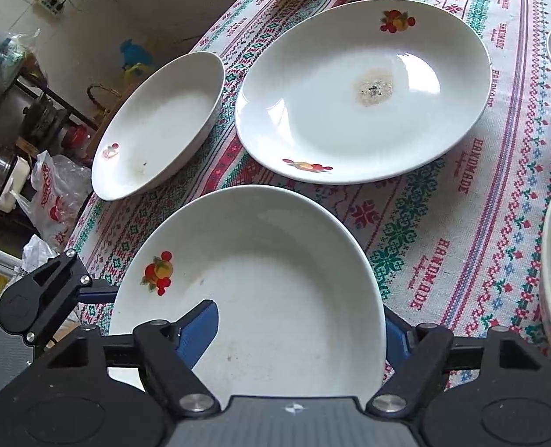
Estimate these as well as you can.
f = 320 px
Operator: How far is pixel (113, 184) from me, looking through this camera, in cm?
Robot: ~30.6 cm
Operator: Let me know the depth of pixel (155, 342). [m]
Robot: ~0.080 m
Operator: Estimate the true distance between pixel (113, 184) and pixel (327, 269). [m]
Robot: ~0.255 m
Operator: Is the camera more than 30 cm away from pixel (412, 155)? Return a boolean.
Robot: false
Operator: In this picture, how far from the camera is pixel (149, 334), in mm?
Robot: ~84 mm
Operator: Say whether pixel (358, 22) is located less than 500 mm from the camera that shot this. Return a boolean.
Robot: true
